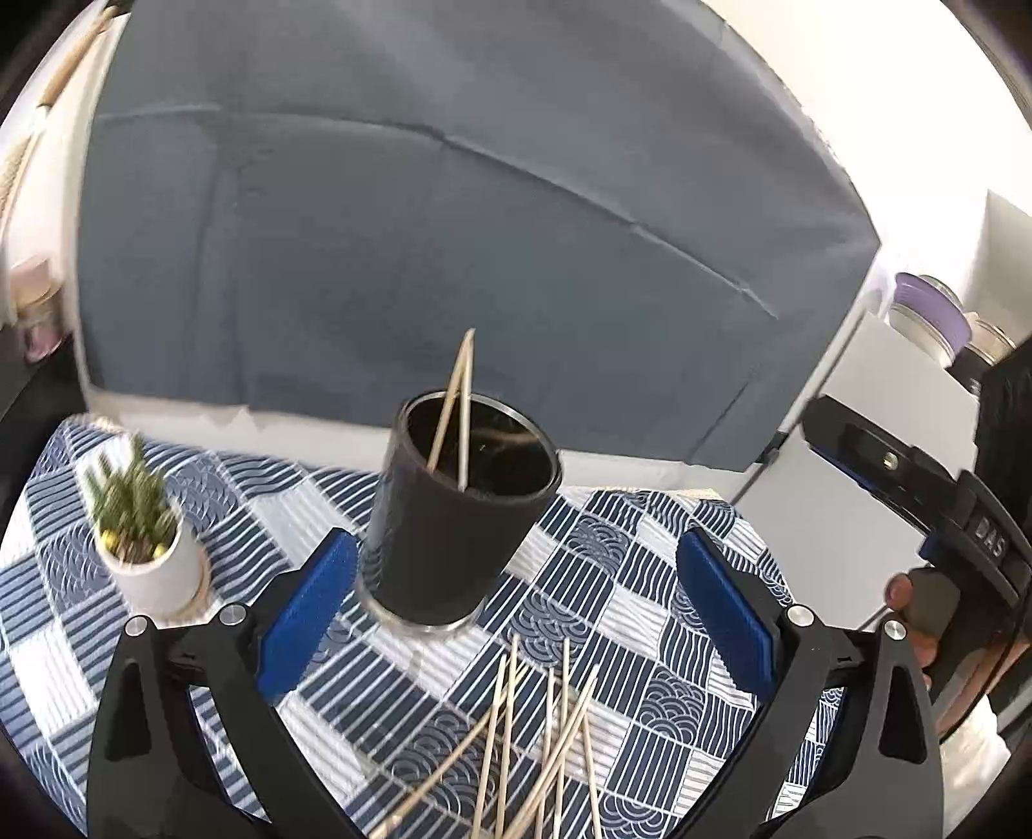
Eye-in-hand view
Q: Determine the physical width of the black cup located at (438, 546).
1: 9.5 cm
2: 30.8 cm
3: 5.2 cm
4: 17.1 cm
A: 1
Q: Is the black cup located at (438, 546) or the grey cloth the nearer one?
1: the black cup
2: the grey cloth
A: 1
